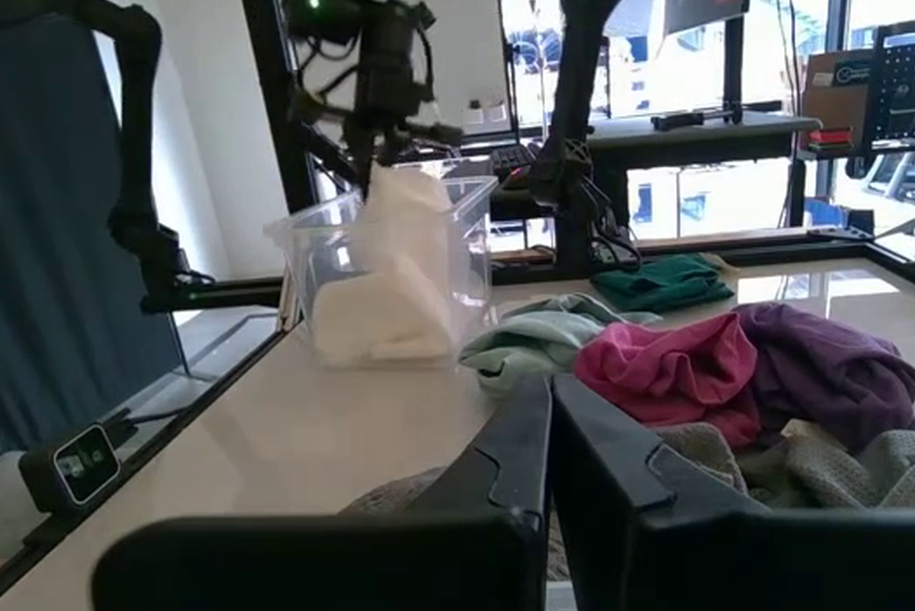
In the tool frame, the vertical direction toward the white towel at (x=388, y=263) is down.
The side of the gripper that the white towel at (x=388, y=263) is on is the left.
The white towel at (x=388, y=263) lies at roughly 52.8 cm from the camera.
